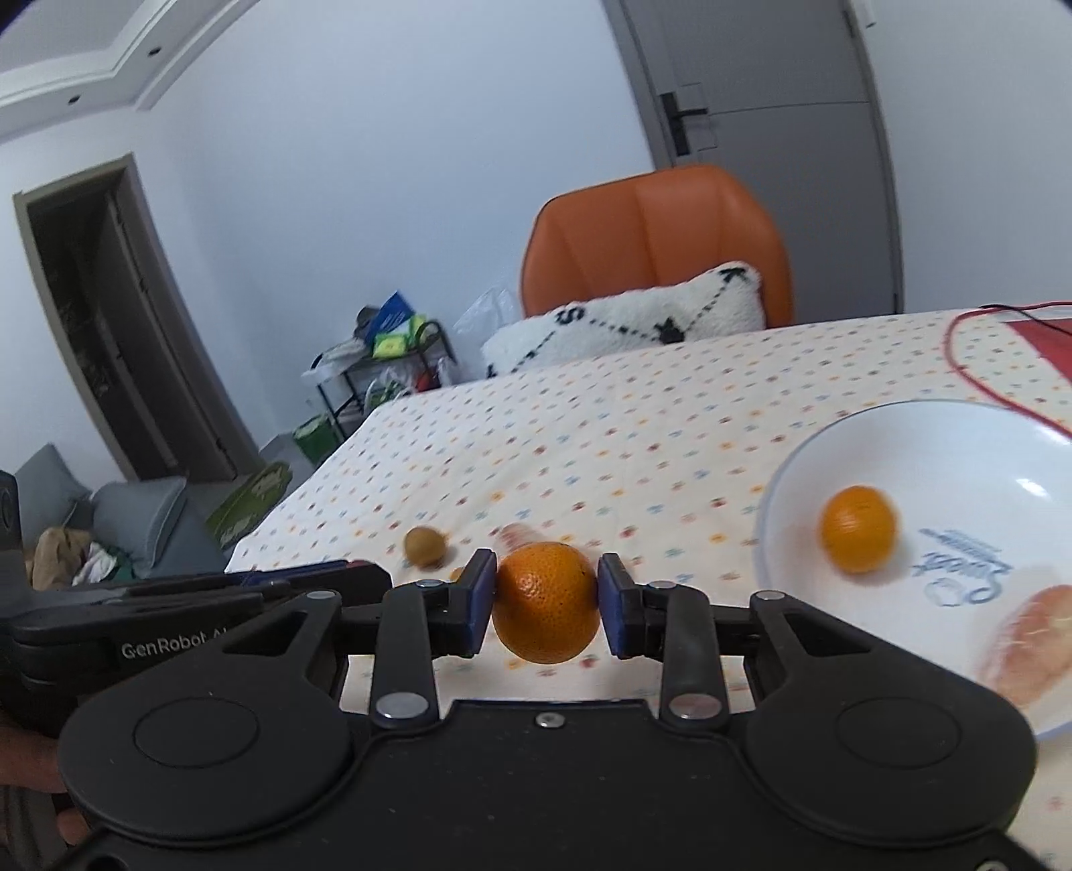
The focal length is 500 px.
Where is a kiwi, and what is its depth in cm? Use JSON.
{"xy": [424, 545], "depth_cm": 30.3}
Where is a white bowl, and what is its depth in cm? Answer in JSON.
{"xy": [972, 436], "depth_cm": 20.8}
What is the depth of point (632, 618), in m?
0.097
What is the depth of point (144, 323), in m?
2.066
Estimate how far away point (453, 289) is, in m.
1.987
